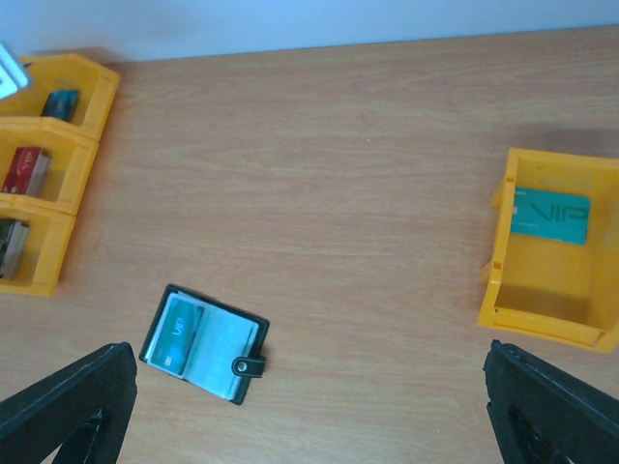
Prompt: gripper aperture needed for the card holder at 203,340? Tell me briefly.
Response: Best guess: 101 mm.

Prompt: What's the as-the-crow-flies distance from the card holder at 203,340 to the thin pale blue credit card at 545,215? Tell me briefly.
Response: It's about 429 mm.

